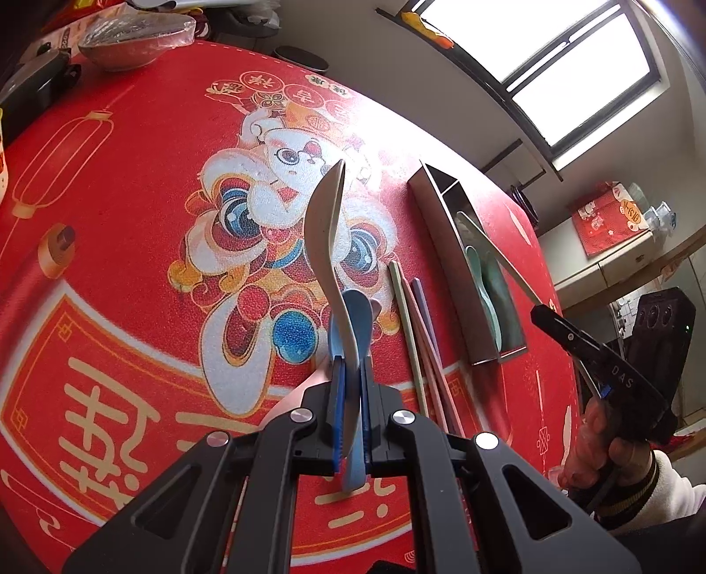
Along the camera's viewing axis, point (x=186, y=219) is 17.6 cm out.
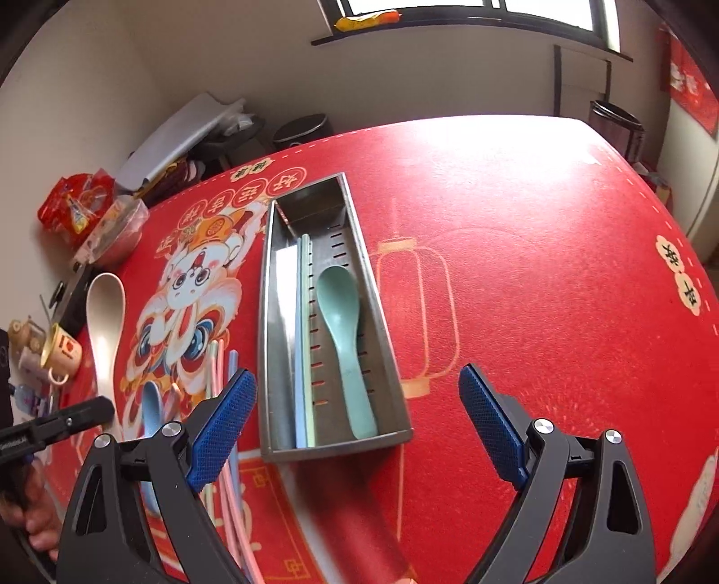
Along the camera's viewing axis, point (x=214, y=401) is 8.5 cm out.
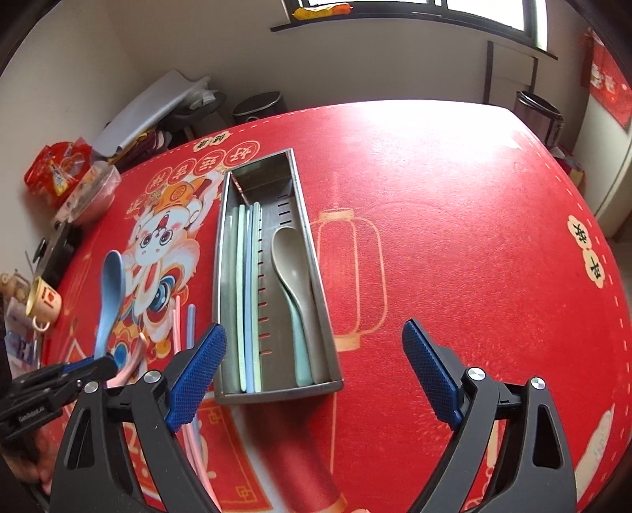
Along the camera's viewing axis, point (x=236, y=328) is 20.8 cm out.
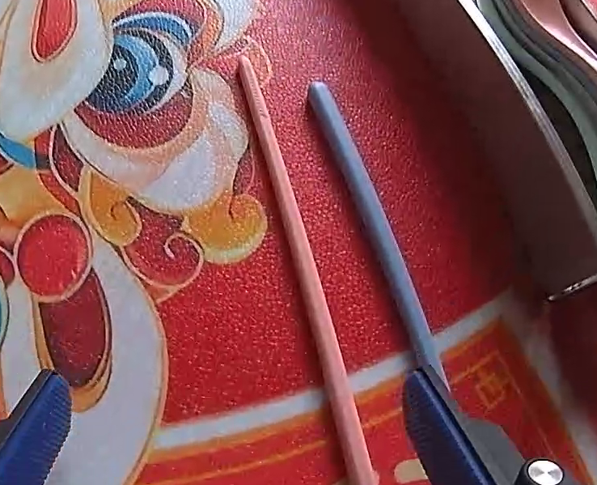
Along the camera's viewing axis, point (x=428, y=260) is 16.5 cm out.
